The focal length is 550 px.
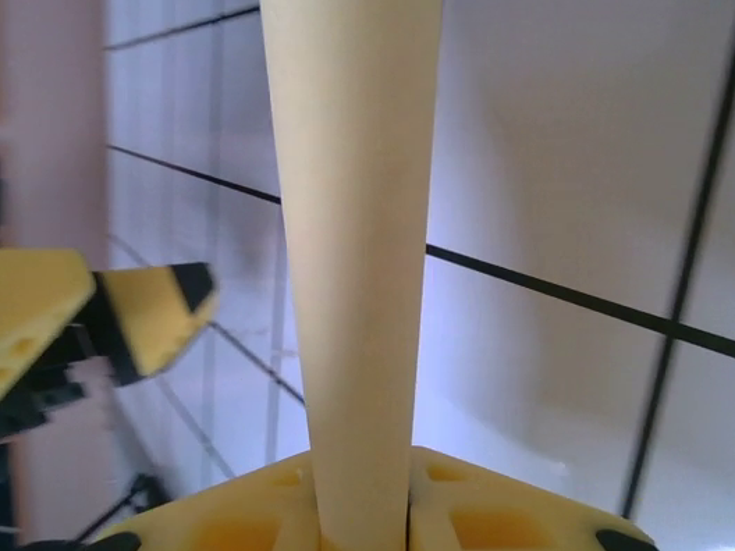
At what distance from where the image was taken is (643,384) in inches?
5.68

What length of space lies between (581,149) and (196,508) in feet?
0.434

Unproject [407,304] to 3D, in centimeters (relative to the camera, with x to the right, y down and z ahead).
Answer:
(0.4, 0.3, 6.1)

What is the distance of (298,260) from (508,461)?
0.148m

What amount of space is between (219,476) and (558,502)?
0.372 m

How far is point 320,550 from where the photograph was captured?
7.1 cm

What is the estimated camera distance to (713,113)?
126 mm

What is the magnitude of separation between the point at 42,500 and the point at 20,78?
0.527 metres

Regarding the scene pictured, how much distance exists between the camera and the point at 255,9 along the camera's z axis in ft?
0.995

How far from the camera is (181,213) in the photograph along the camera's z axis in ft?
1.383

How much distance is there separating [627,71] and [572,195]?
34 mm

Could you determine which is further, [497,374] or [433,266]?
[433,266]

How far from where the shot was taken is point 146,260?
20.15 inches

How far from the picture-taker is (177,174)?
16.66 inches

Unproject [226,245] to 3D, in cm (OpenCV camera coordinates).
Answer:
(-9.2, -2.0, 35.6)

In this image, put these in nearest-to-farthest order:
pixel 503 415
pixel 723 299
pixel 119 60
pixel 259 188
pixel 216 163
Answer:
pixel 723 299
pixel 503 415
pixel 259 188
pixel 216 163
pixel 119 60

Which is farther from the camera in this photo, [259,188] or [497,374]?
[259,188]

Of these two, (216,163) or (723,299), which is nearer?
(723,299)

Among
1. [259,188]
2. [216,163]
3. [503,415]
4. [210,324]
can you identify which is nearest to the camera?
[503,415]

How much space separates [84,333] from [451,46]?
22.0 centimetres

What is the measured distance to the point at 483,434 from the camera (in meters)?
0.191

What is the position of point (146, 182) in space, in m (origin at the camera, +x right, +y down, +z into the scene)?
(-0.200, -0.084, 0.492)

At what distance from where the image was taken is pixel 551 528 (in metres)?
0.070
